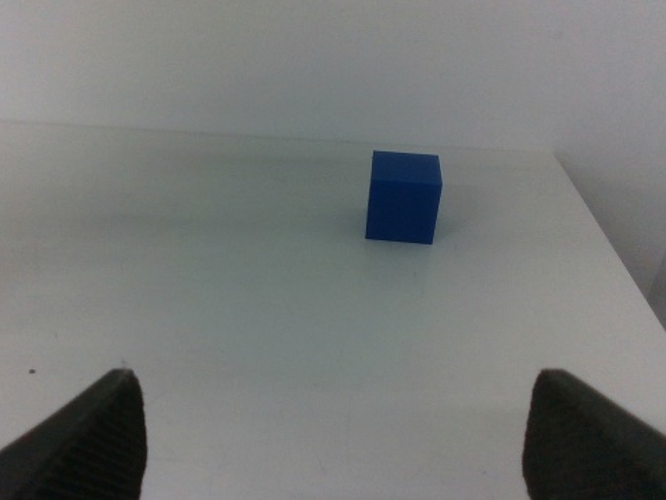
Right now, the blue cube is 34.7 centimeters from the gripper tips.
